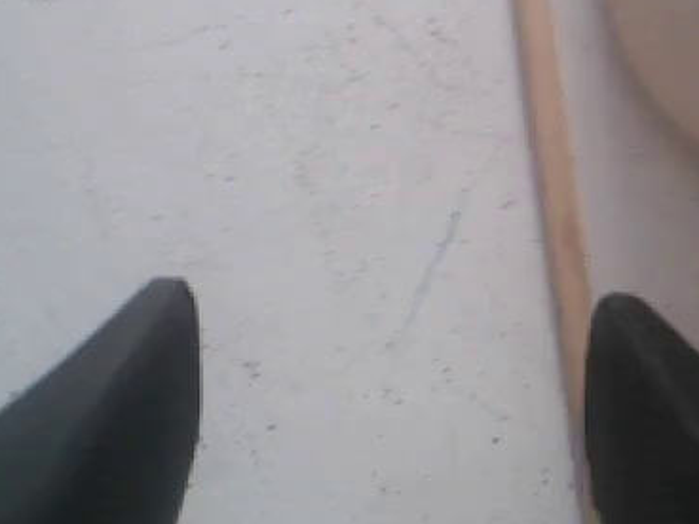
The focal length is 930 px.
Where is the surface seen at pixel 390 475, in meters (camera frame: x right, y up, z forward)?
(0.008, -0.042, 0.195)

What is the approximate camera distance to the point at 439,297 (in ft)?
0.652

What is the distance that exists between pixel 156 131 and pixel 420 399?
0.251ft

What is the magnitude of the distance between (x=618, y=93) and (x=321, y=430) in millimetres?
98

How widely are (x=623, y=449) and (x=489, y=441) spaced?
92 mm

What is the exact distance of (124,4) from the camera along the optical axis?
0.188 metres

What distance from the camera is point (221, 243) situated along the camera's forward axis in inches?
7.50

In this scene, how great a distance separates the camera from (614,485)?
110mm

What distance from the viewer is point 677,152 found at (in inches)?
8.18

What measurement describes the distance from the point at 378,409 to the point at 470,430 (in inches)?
0.77

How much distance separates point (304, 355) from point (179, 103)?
5.7cm

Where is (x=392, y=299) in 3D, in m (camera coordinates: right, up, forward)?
(0.009, -0.008, 0.197)

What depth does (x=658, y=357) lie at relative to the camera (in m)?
0.100

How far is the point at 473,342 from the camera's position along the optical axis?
0.654 ft

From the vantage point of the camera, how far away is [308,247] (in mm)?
194

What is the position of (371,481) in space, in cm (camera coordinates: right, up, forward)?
(0.5, -4.3, 19.4)

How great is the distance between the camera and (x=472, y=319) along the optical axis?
20.0 centimetres

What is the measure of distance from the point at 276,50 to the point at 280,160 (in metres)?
0.023
